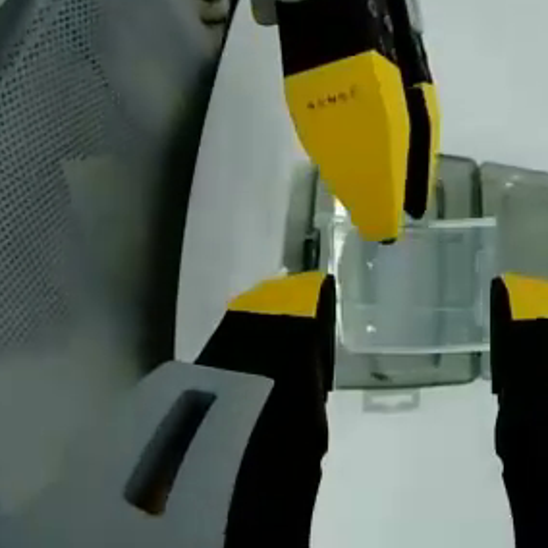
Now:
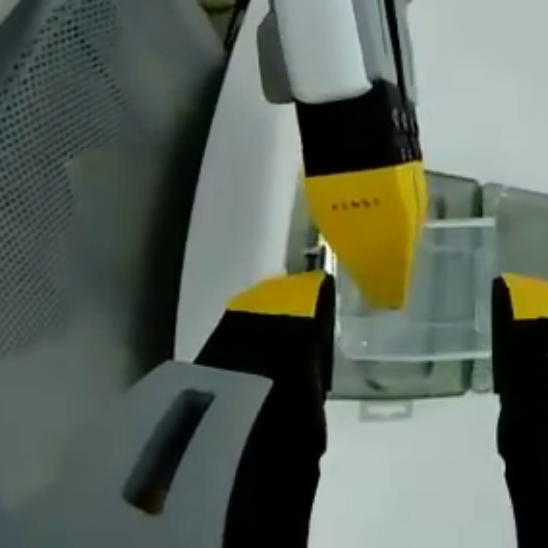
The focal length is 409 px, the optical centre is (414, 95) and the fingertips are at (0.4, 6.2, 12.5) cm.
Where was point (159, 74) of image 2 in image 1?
[152, 74]
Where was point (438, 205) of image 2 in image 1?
[438, 192]
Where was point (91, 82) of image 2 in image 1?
[84, 74]
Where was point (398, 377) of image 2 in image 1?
[404, 368]
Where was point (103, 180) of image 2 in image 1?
[100, 185]
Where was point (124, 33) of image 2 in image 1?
[116, 30]
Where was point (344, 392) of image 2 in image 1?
[346, 383]
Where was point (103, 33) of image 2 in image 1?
[94, 25]
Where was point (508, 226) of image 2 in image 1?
[509, 210]
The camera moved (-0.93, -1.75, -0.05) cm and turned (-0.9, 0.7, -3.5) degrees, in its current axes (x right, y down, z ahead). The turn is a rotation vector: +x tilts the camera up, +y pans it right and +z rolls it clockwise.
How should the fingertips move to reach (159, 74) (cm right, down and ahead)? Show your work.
Match in image 1: (152, 74)
Lens distortion: too large to triangulate
Estimated depth ≈ 22.2 cm
Right of the camera ≈ -16.1 cm
Down from the camera ≈ -1.3 cm
From the fingertips = (right, down, depth) − fingertips = (-16.1, -1.3, 22.2) − (0.4, 6.2, 12.5) = (-16.5, -7.5, 9.7) cm
Would the fingertips close on that exact spot? no
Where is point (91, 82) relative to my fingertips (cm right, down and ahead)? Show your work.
Match in image 1: (84, 74)
Lens distortion: too large to triangulate
Estimated depth ≈ 16.5 cm
Right of the camera ≈ -16.9 cm
Down from the camera ≈ -0.7 cm
From the fingertips = (right, down, depth) − fingertips = (-16.9, -0.7, 16.5) − (0.4, 6.2, 12.5) = (-17.3, -6.9, 4.0) cm
Would the fingertips close on that exact spot? no
